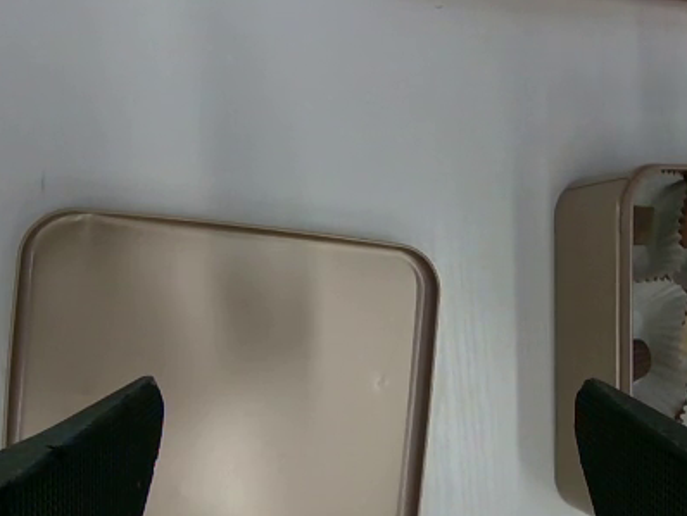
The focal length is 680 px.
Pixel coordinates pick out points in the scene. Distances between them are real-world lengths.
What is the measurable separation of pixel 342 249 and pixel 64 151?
12.7cm

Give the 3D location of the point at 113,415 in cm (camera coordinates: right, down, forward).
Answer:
(-4.2, 2.9, 12.3)

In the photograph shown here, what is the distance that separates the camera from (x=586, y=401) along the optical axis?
0.460 feet

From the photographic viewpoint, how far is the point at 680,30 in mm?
383

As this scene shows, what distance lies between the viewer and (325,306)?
12.73 inches

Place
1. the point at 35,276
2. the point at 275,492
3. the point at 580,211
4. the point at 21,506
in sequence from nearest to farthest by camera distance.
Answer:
1. the point at 21,506
2. the point at 35,276
3. the point at 275,492
4. the point at 580,211

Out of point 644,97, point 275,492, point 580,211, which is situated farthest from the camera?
point 644,97

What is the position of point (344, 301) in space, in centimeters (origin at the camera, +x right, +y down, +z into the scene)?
(0.1, 2.1, 32.6)

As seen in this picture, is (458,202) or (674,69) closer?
(458,202)

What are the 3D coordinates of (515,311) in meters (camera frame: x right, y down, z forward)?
(0.090, 0.028, 0.351)

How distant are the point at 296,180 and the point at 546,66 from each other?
0.488ft

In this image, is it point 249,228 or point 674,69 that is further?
point 674,69

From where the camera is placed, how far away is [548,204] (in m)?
0.36

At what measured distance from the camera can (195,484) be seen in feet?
1.00

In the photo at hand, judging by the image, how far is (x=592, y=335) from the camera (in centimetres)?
32.7

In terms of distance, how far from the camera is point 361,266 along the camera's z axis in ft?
1.08

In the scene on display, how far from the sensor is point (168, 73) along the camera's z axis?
308 millimetres

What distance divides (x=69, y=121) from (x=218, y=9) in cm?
8.2

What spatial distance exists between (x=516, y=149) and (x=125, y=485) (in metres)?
0.28

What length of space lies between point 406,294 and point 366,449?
0.08m

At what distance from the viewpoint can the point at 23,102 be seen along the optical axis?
0.29 metres

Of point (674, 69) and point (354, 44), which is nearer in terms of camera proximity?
point (354, 44)

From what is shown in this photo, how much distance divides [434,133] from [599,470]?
0.24 m
